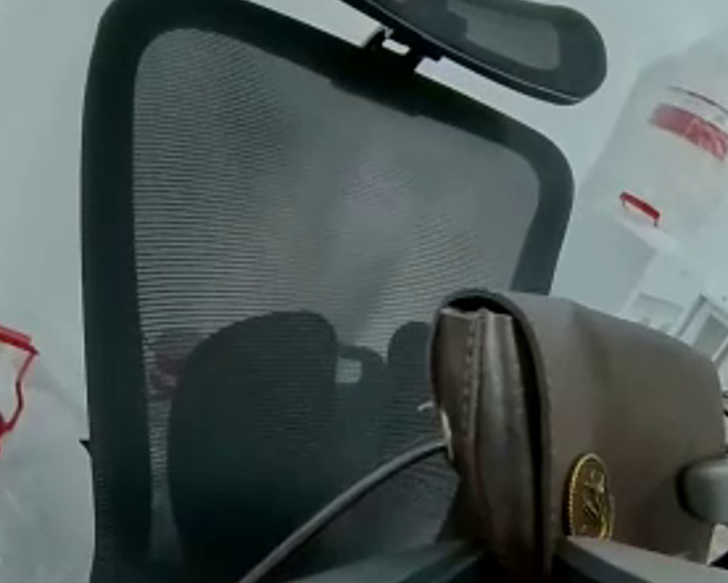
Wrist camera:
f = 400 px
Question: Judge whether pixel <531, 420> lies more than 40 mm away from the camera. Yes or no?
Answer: yes

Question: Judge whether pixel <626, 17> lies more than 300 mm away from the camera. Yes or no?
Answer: yes

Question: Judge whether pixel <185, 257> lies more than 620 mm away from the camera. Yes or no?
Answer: no

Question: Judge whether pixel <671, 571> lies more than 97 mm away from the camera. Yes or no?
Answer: no

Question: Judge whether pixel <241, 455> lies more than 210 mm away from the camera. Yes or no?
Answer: yes

